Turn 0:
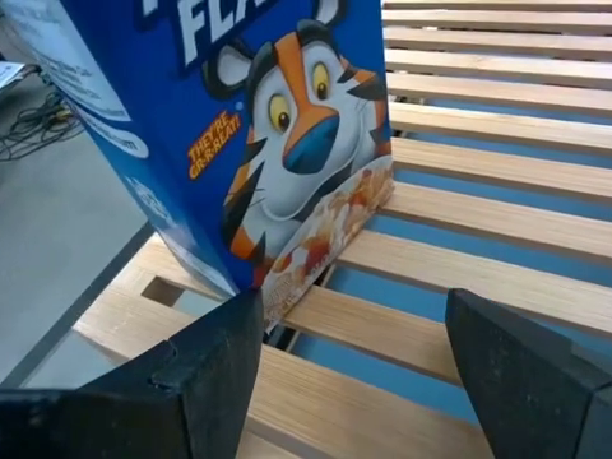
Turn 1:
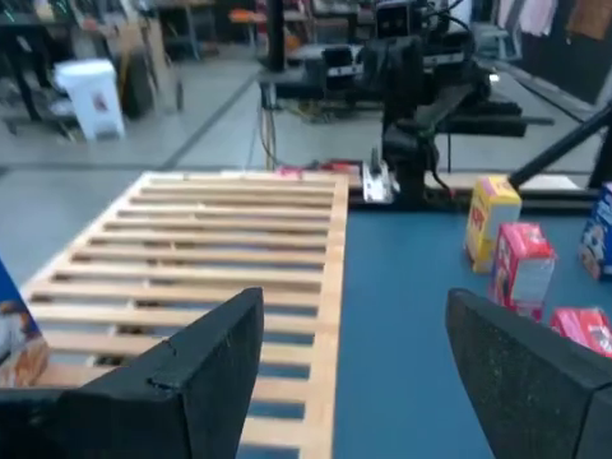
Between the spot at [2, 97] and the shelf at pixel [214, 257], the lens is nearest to the shelf at pixel [214, 257].
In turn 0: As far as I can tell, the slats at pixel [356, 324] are 0.12 m from the camera.
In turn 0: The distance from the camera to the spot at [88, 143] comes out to 2.29 m.
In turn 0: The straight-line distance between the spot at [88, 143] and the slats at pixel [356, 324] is 2.53 m.
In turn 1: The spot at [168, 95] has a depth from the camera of 4.87 m.
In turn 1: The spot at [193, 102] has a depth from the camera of 4.63 m.
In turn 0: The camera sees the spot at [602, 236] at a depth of 0.13 m.
